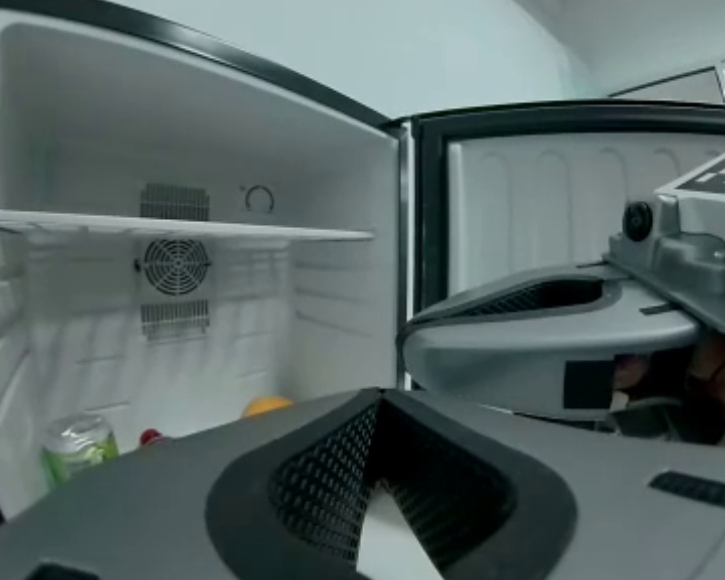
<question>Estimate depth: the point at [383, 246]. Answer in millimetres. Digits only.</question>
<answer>375</answer>
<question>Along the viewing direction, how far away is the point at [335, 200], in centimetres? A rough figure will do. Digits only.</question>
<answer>42</answer>
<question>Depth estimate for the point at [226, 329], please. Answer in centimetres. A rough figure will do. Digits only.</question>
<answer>46</answer>
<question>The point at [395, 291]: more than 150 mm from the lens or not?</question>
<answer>yes</answer>
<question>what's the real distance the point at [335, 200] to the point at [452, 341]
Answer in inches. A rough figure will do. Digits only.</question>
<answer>14</answer>
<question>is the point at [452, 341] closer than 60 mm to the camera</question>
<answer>no</answer>
